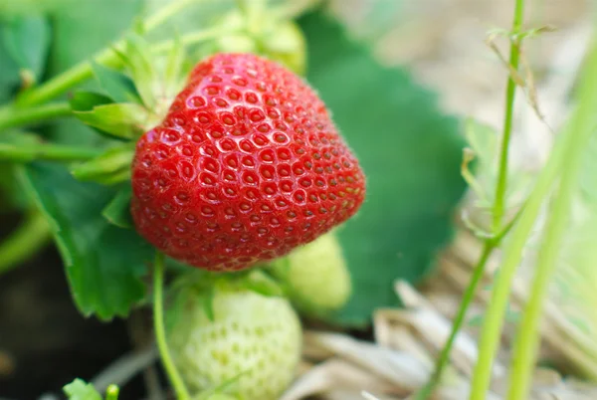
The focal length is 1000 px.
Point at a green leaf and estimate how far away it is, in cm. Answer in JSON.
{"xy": [389, 164], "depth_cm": 20.9}
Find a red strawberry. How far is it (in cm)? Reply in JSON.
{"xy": [243, 167], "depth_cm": 14.3}
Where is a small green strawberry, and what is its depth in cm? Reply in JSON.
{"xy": [315, 276], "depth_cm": 17.5}
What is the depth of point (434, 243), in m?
0.196
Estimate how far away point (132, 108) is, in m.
0.146
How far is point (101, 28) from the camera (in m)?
0.198
